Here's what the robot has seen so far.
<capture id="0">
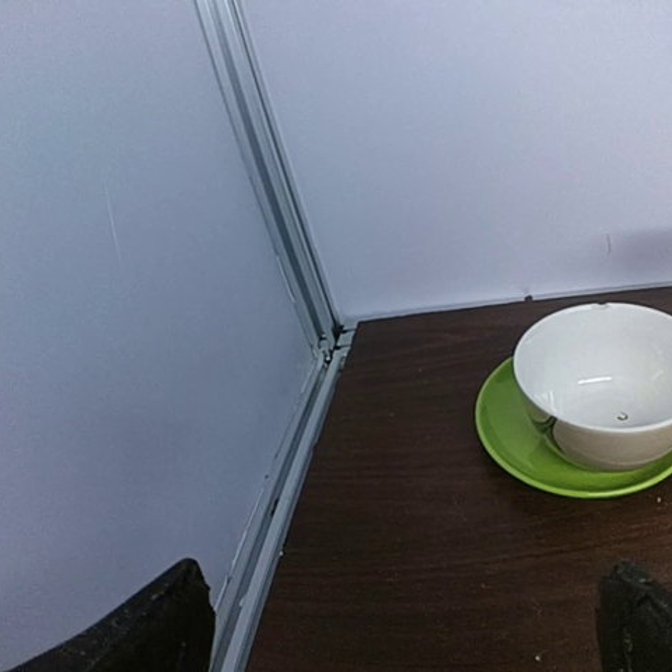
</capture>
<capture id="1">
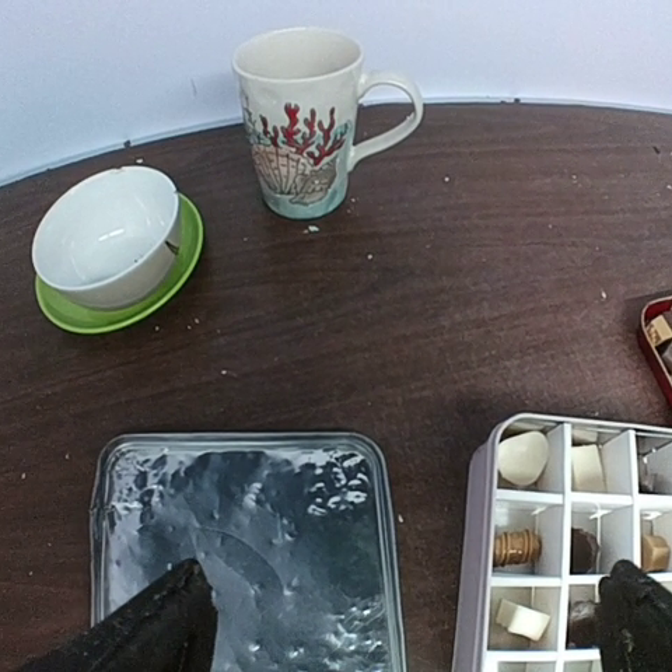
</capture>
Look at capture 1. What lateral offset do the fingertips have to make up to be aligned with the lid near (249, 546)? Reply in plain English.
Probably 9.3cm left.
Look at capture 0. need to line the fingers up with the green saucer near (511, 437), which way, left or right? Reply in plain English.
From what I can see, right.
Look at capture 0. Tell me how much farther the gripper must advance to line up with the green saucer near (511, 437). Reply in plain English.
17.8cm or so.
